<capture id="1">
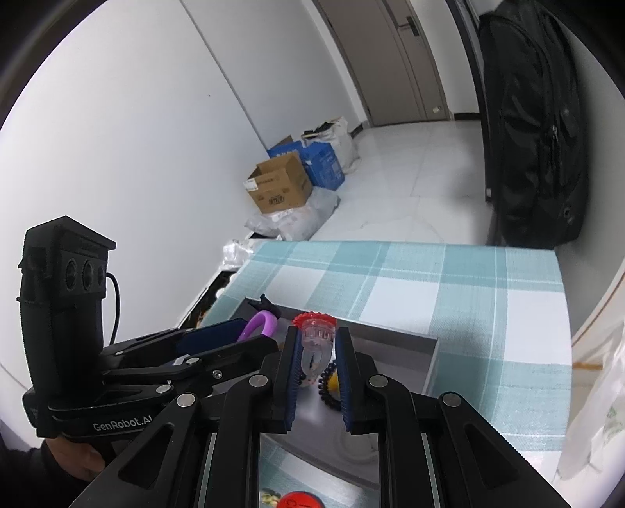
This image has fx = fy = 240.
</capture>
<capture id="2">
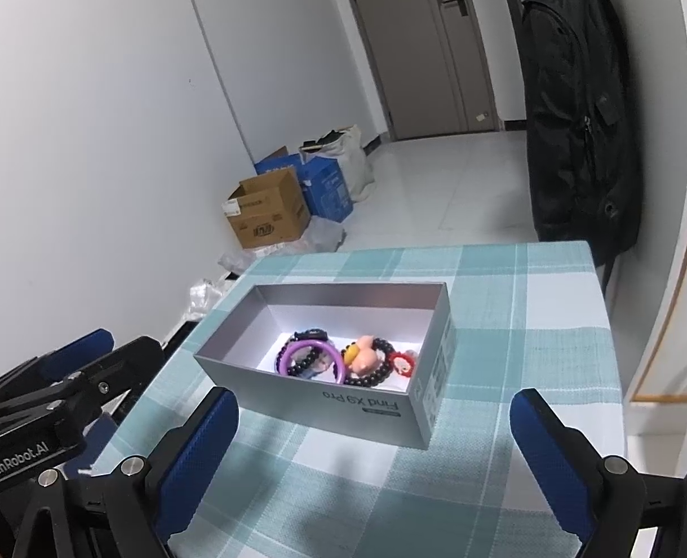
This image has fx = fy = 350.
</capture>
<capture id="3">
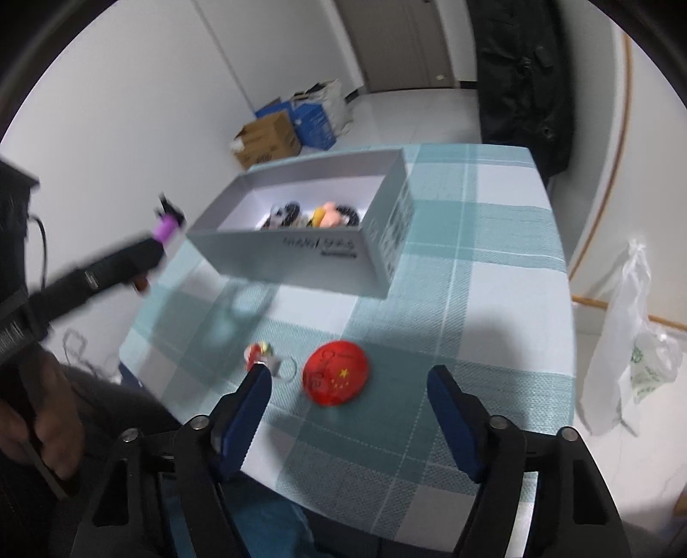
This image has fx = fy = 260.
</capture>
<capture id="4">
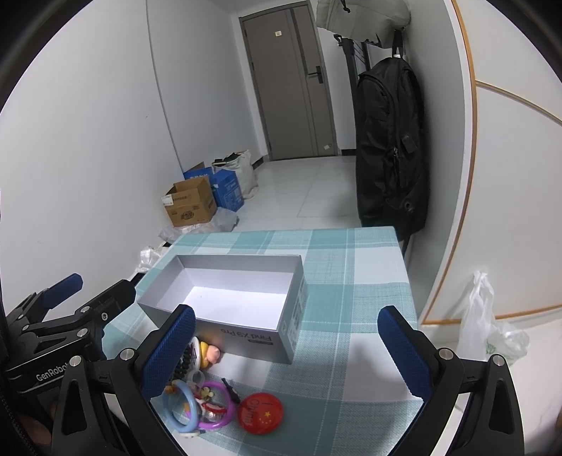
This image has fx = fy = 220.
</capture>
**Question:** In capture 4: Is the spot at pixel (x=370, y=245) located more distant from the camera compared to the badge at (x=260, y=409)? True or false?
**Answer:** True

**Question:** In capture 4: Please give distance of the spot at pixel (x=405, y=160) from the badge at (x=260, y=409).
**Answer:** Approx. 18.2 inches

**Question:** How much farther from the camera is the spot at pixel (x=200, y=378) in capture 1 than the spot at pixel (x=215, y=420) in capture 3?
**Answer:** 1.0 inches

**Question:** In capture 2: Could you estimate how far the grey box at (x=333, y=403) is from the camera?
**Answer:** Approx. 7.9 inches

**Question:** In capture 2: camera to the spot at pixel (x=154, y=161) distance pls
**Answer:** Approx. 40.5 inches

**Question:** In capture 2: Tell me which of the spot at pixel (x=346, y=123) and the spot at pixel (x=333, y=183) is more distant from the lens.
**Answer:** The spot at pixel (x=346, y=123)

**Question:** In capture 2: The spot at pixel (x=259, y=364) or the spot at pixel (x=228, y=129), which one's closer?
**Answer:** The spot at pixel (x=259, y=364)

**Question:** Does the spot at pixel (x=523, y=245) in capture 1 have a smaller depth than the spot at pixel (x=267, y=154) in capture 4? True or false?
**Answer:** True

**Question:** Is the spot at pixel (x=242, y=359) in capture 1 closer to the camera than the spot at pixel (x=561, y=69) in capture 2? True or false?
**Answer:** True

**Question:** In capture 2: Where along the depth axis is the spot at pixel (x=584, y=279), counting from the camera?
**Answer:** Approx. 10.3 inches

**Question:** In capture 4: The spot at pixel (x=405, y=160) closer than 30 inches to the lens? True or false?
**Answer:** True

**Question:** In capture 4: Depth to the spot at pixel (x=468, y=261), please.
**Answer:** Approx. 12.2 inches

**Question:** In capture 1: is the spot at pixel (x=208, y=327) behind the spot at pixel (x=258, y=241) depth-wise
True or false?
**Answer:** False

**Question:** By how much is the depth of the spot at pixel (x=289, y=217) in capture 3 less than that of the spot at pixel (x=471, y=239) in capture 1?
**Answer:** 20.9 inches

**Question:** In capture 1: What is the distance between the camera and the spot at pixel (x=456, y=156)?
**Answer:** Approx. 46.8 inches

